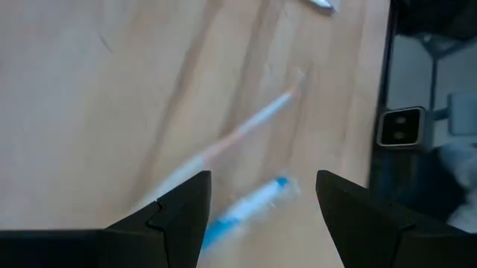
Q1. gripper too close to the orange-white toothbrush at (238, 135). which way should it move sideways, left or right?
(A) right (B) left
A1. (A)

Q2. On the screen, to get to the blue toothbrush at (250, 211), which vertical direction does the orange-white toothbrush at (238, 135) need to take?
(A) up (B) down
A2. (B)

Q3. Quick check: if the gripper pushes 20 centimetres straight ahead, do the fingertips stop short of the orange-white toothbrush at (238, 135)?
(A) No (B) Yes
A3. (A)

